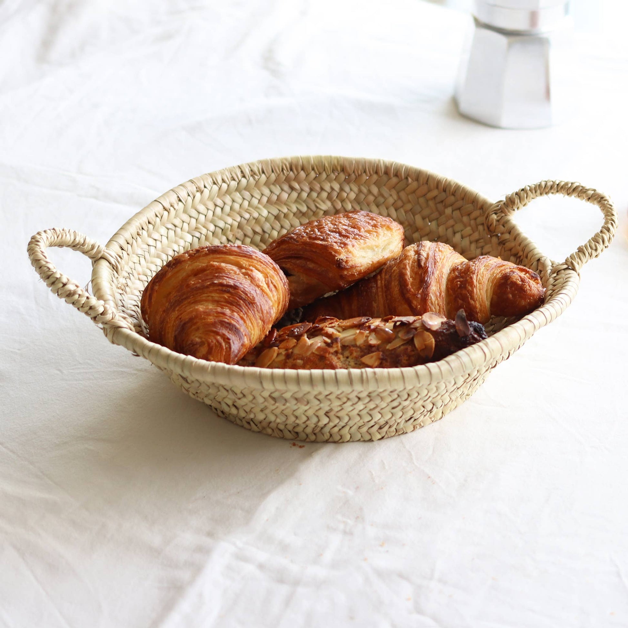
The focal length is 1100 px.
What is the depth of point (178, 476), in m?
0.63
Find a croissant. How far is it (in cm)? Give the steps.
Location: (364, 342)
Edges: (238, 363), (485, 333)
Size in the image = √((485 − 238)² + (363 − 333)²) = 249 px
Actual size ≈ 13.9 cm
Depth = focal length × actual size / size in the image = 1100 × 13.9 / 249 = 61.4 cm
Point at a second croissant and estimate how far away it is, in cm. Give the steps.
Location: (438, 287)
Edges: (306, 308), (539, 281)
Size in the image = √((539 − 306)² + (308 − 281)²) = 235 px
Actual size ≈ 14.3 cm
Depth = focal length × actual size / size in the image = 1100 × 14.3 / 235 = 66.9 cm
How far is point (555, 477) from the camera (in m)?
0.63
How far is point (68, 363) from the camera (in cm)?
71.8
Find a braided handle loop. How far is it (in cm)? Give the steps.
Location: (566, 189)
Edges: (494, 203), (616, 228)
Size in the image = √((616 − 494)² + (228 − 203)²) = 125 px
Actual size ≈ 7.8 cm
Depth = focal length × actual size / size in the image = 1100 × 7.8 / 125 = 68.6 cm
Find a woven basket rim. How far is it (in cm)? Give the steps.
Location: (318, 378)
Edges: (92, 272), (563, 310)
Size in the image = √((563 − 92)² + (310 − 272)²) = 473 px
Actual size ≈ 25.9 cm
Depth = focal length × actual size / size in the image = 1100 × 25.9 / 473 = 60.2 cm
